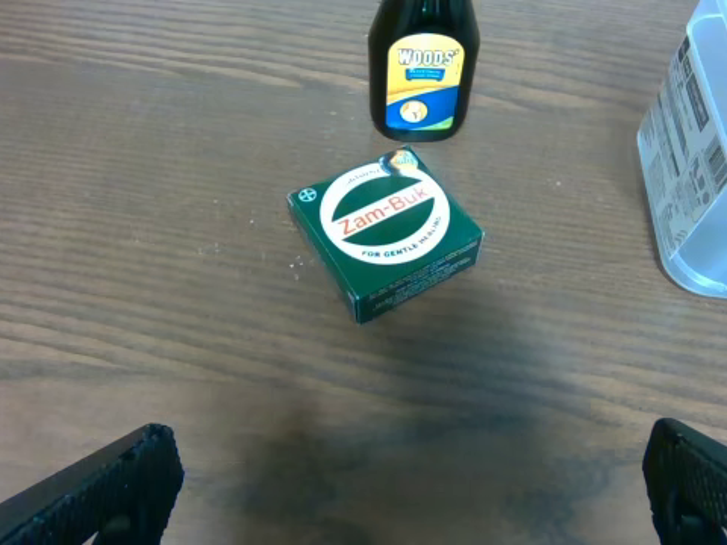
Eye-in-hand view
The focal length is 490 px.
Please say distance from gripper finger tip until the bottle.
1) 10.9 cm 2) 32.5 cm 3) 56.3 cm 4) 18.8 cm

4

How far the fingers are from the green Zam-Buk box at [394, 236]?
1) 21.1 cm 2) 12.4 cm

2

